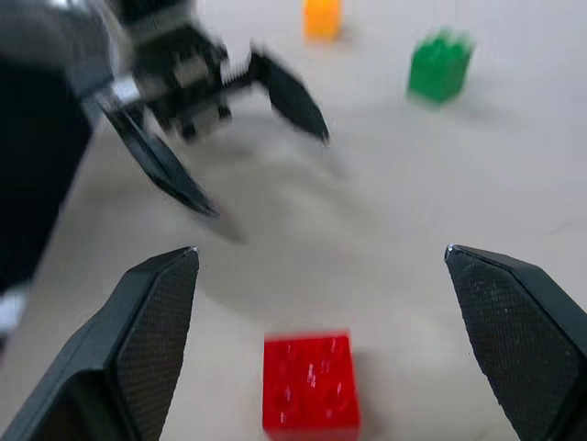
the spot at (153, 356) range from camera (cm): 7.0
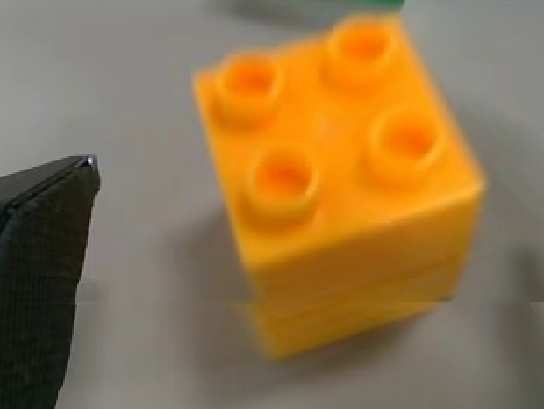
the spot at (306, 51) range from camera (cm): 9.8
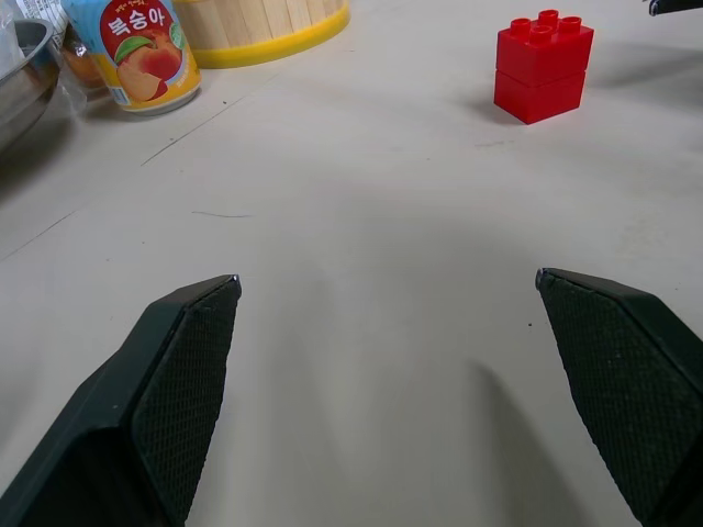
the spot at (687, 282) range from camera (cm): 13.1
